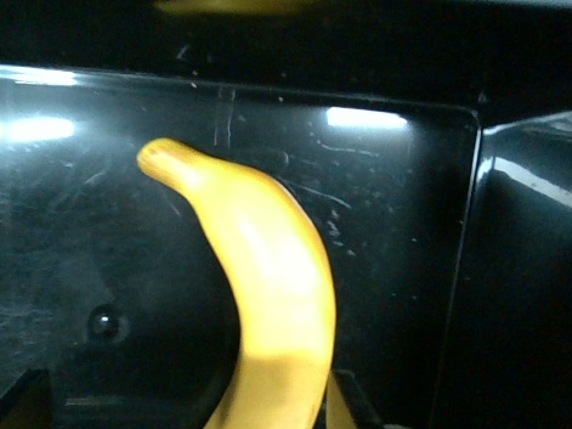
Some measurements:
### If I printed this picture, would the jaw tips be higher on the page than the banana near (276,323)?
No.

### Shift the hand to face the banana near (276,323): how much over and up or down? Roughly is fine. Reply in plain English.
That's 3 centimetres right and 2 centimetres up.

